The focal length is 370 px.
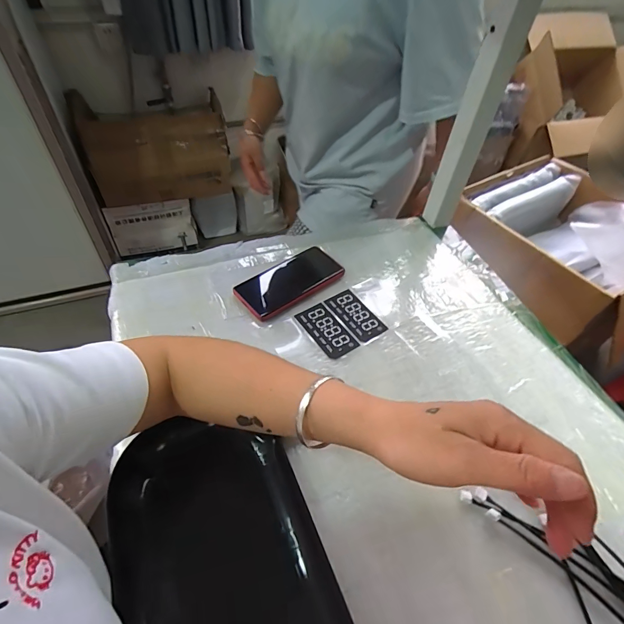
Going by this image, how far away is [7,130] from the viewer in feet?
3.56

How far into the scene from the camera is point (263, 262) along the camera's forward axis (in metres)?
0.61

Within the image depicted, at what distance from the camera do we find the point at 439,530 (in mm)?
369

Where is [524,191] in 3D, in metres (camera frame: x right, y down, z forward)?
(0.827, -0.469, 1.456)

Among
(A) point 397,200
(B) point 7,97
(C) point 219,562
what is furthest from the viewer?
(B) point 7,97

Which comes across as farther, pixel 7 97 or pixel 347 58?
pixel 7 97

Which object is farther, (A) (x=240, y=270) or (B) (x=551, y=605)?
(A) (x=240, y=270)

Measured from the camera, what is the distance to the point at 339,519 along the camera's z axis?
1.218 feet

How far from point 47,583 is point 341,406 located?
0.19 m

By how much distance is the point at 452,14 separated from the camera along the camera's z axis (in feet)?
1.96

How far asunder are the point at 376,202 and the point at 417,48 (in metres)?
0.30

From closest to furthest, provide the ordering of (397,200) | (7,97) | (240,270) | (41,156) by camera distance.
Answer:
(240,270) → (397,200) → (7,97) → (41,156)

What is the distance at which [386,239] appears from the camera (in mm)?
689

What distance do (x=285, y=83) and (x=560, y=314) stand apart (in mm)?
997

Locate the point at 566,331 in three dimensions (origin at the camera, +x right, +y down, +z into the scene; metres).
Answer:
(0.751, 0.059, 1.105)

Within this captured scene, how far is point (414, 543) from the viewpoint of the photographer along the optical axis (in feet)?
1.18

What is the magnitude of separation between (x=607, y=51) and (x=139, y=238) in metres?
2.59

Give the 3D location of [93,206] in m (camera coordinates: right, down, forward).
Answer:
(-0.788, -0.380, 1.350)

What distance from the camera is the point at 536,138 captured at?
1.88 m

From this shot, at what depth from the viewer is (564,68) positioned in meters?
2.09

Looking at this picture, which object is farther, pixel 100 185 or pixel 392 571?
pixel 100 185

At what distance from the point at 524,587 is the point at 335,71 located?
2.658ft

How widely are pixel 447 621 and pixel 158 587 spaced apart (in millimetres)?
283
